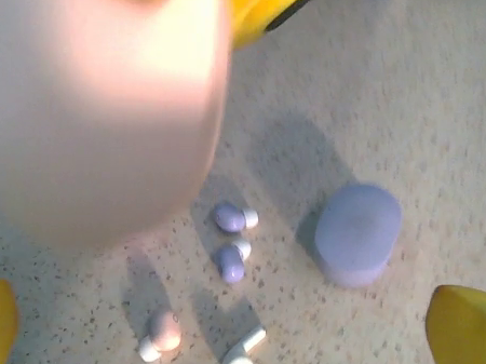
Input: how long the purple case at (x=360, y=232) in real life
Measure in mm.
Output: 59
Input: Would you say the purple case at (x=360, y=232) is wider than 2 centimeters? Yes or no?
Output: yes
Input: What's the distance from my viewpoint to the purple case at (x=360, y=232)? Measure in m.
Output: 0.221
